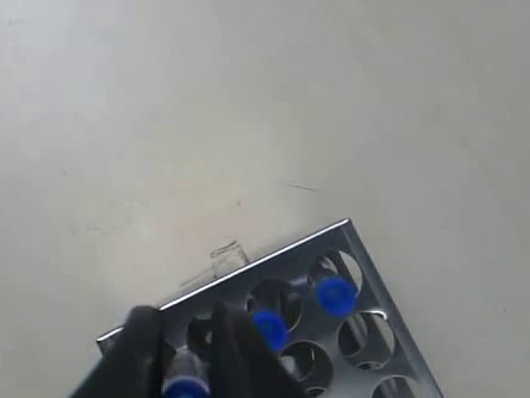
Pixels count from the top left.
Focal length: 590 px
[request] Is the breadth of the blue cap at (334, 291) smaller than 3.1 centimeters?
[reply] yes
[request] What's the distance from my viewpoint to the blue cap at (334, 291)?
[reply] 0.192 meters
